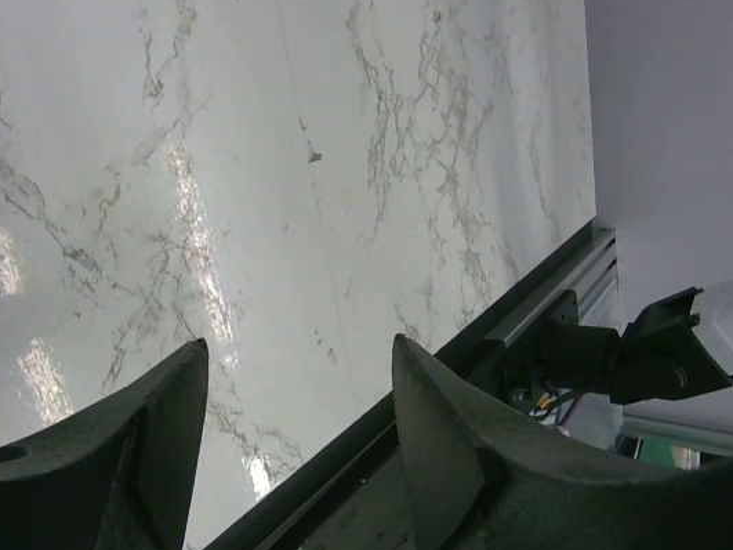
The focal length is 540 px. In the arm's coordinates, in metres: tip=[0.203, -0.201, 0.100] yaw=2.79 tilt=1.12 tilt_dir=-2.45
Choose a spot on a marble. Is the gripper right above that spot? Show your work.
Marble: at (294, 158)
Going straight down, the gripper lands at: (131, 333)
Error right in the picture ≈ 0.089 m
Error up in the picture ≈ 0.085 m
Picture right, in the arm's axes = (cos(yaw), sin(yaw)) = (cos(2.79), sin(2.79)) = (-0.939, 0.344)
Picture up, in the arm's axes = (-sin(yaw), cos(yaw)) = (-0.344, -0.939)
Move = error right × picture right + error up × picture up = 0.089 × (-0.939, 0.344) + 0.085 × (-0.344, -0.939) = (-0.113, -0.049) m
New position = tip + move = (0.203, -0.201) + (-0.113, -0.049) = (0.090, -0.250) m
Length of the move = √((-0.113)² + (-0.049)²) = 0.123 m
Lined up (within 0.02 m)? 0.123 ≥ 0.02, so no
